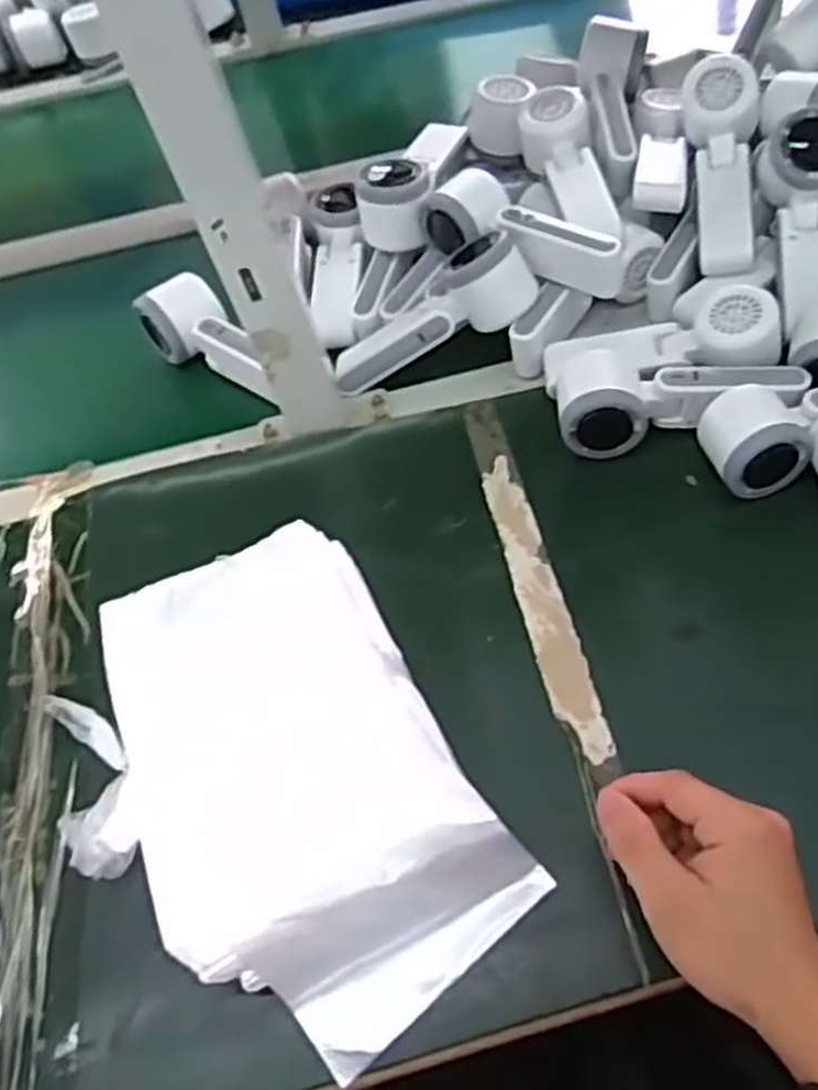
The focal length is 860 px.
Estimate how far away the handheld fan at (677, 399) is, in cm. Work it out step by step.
Edge pixels: (556, 380), (798, 404)
Real size ≈ 16.8 cm
Size in pixels = √((798 − 556)² + (404 − 380)²) = 243 px
Depth = focal length × real size ÷ size in pixels = 860 × 16.8 ÷ 243 = 59.5 cm
